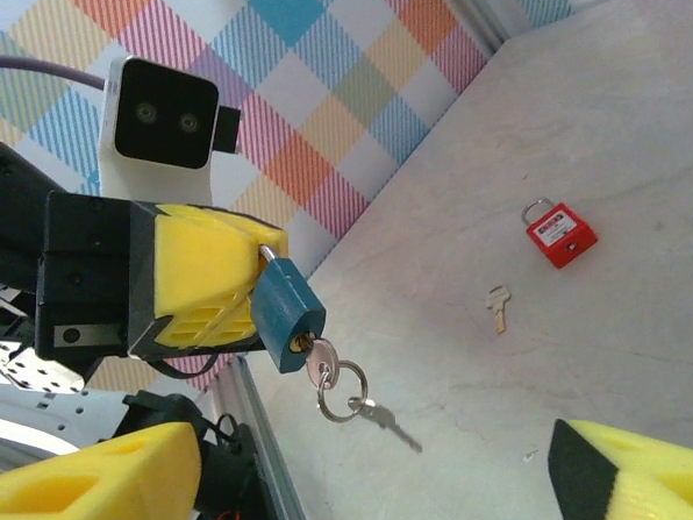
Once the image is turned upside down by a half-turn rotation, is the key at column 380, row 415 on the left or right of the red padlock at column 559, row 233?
right

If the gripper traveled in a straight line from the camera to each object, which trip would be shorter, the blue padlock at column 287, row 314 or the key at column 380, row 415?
the blue padlock

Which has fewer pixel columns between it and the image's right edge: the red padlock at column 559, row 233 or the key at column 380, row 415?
the red padlock

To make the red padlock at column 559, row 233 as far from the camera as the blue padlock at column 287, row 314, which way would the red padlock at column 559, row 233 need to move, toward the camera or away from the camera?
toward the camera

